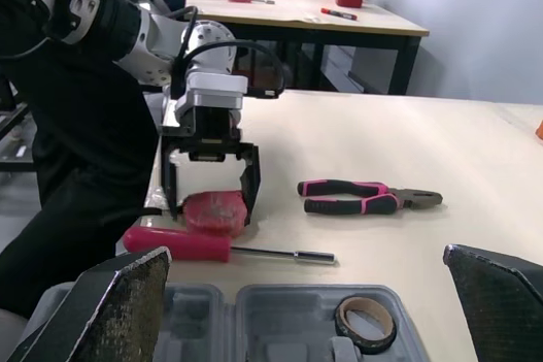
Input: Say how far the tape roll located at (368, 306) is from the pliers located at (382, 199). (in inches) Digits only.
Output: 6.0
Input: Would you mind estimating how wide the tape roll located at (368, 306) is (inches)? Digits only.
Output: 1.7
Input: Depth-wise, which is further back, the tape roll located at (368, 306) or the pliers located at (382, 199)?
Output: pliers
